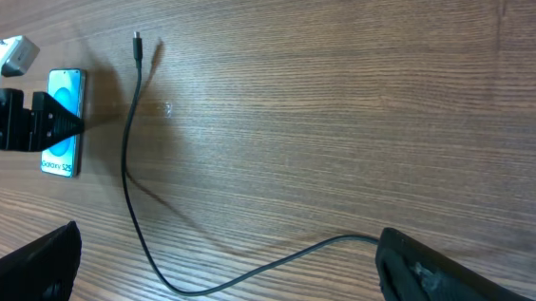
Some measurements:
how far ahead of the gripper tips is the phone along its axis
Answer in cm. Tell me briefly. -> 33.3 cm from the fingertips.
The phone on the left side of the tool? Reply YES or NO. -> YES
